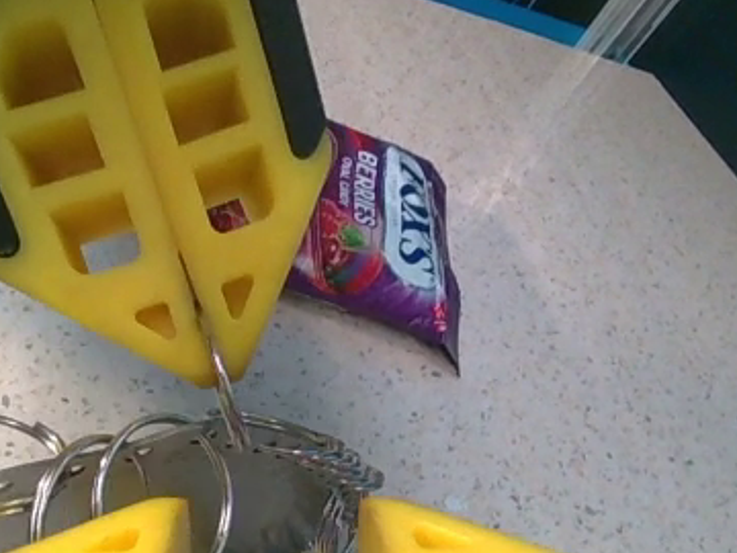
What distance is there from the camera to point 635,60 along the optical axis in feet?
2.76

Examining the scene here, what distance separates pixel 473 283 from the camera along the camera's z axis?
0.43m

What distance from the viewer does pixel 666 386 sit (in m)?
0.45

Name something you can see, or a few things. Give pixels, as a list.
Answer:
- keyring (291,480)

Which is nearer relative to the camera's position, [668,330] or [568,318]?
[568,318]

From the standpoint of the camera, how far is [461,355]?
0.39 meters

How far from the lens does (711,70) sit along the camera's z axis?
2.507ft

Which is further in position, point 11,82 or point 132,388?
point 132,388

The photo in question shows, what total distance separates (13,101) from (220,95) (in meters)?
0.03

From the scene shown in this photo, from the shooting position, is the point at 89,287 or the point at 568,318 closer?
the point at 89,287

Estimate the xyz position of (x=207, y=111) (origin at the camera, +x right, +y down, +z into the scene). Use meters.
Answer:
(-0.022, -0.023, 0.109)

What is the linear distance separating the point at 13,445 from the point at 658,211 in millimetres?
487

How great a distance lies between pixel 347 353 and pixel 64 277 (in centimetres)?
25.2

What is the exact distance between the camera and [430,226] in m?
0.40

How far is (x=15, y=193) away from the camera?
9.9cm

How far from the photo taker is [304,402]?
12.64 inches

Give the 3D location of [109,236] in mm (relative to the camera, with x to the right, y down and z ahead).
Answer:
(-37, -6, 111)

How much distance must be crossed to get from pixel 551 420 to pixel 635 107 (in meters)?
0.43
